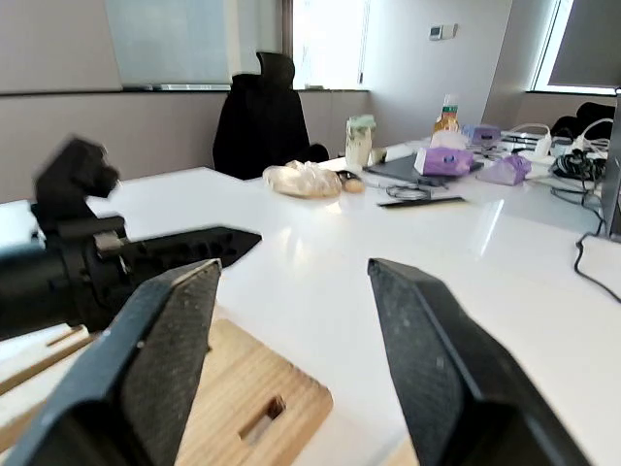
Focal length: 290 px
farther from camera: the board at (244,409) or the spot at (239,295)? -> spot at (239,295)
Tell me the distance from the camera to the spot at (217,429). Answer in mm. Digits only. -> 201
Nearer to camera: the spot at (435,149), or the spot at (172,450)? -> spot at (172,450)
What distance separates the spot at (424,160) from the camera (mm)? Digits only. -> 795
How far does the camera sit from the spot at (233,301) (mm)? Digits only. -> 355
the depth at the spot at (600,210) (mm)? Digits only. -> 626
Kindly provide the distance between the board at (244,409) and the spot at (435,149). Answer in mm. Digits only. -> 790
